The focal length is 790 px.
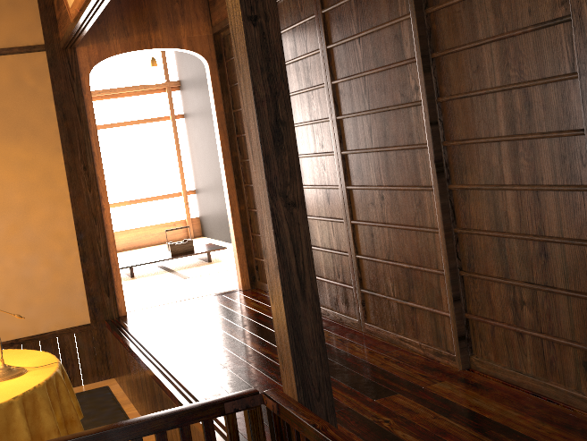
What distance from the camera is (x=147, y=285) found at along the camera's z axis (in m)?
7.09

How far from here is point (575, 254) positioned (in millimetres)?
2882

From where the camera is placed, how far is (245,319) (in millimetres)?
5192

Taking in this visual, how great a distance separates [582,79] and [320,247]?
97.4 inches

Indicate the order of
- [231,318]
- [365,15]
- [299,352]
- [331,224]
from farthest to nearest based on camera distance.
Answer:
[231,318], [331,224], [365,15], [299,352]

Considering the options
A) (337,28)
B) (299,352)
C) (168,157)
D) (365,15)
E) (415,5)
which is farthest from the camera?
(168,157)

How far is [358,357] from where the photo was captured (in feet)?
13.2

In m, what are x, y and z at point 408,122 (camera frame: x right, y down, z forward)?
(0.53, -0.45, 3.68)

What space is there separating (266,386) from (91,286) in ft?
8.06

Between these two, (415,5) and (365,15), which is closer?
(415,5)

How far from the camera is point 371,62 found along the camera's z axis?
390cm

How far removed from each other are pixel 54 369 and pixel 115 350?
6.53 feet

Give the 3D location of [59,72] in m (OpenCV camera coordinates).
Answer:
(-1.69, -1.06, 5.60)

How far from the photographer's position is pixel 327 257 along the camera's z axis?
4807mm

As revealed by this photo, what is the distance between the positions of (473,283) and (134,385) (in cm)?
243

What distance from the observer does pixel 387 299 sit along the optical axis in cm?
414

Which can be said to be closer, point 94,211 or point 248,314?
point 248,314

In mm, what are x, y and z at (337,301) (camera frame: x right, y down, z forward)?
(260, 487, 4784)

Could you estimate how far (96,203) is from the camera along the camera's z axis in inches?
226

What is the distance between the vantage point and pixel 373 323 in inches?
172

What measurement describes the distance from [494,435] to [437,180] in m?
1.14

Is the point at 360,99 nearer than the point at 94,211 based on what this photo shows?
Yes

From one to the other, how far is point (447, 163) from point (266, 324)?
1.92 meters
